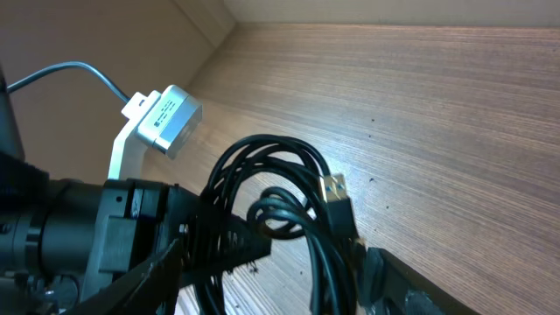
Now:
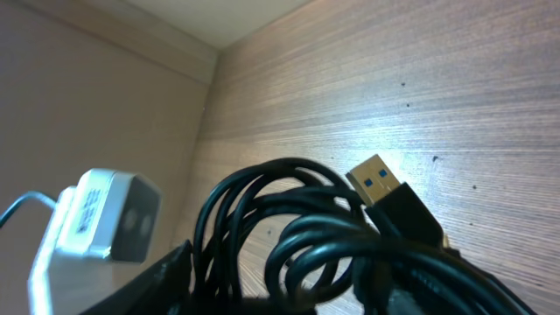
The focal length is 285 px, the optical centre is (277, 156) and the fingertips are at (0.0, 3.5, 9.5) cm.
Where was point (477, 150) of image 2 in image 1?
[399, 183]
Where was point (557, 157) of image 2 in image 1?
[440, 204]
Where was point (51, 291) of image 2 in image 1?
[123, 154]
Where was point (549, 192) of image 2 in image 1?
[427, 223]
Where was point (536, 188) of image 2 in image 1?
[421, 219]
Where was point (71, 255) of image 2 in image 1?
[144, 137]
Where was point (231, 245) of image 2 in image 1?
[239, 176]
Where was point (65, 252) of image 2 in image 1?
[140, 134]
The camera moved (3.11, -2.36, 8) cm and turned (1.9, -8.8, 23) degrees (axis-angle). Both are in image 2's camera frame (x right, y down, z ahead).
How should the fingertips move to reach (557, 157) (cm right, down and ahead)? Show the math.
Same point in image 1: (440, 204)
Lens distortion: small
Without the rotation = (440, 204) rotated by (-1.9, 8.8, -23) degrees = (513, 135)
Parallax in x = 513 - 557 = -44 px
Pixels from centre = 513 - 277 = 236 px
Depth = (focal length * move right - pixels from centre * move ahead) / parallax = (285 * 3.11 - 236 * 8) / (-44) = (886.35 - 1888) / (-44) = -1001.65 / (-44) = 22.8 cm
Right of the camera ≈ 22.8 cm
Down from the camera ≈ 0.0 cm
From the fingertips = (right, down, depth) - fingertips = (22.8, 0.0, 22.8) - (0.0, 3.5, 9.5) = (22.8, -3.5, 13.3) cm
Between the fingers? no
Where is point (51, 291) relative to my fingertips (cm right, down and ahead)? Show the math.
Same point in image 1: (123, 154)
Lens distortion: small
Without the rotation = (123, 154) rotated by (-1.9, 8.8, -23) degrees = (186, 211)
Parallax in x = 186 - 51 = 135 px
Pixels from centre = 186 - 277 = -91 px
Depth = (focal length * move right - pixels from centre * move ahead) / parallax = (285 * 3.11 - (-91) * 8) / 135 = (886.35 - (-728)) / 135 = 1614.35 / 135 = 12.0 cm
Right of the camera ≈ -9.7 cm
Down from the camera ≈ 5.7 cm
From the fingertips = (right, down, depth) - fingertips = (-9.7, 5.7, 12.0) - (0.0, 3.5, 9.5) = (-9.7, 2.2, 2.5) cm
Between the fingers? no
